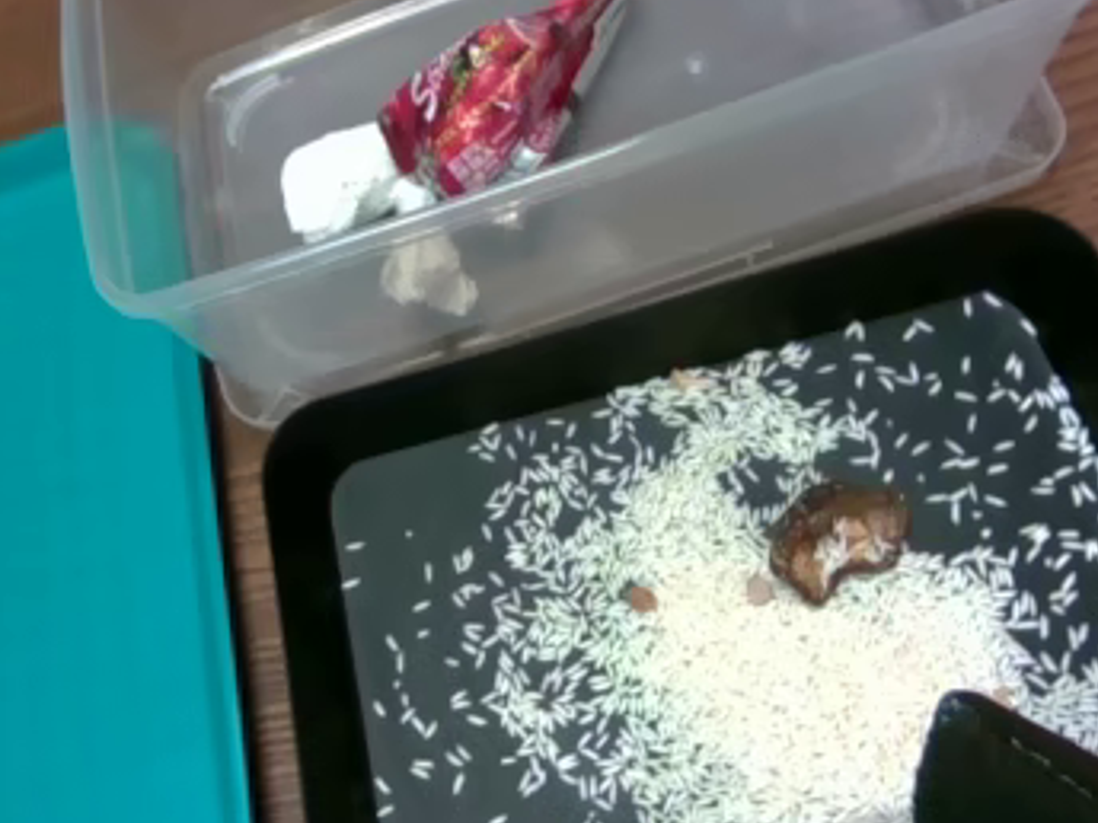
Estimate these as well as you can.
Suppose the robot wants the black tray near (1007, 253) dead centre in its view. Should it rotate the camera right or left?
right
Where should a robot be, right or left of the brown food scrap near (844, 531), to pull it away from the side edge of the picture it's nearest?
left
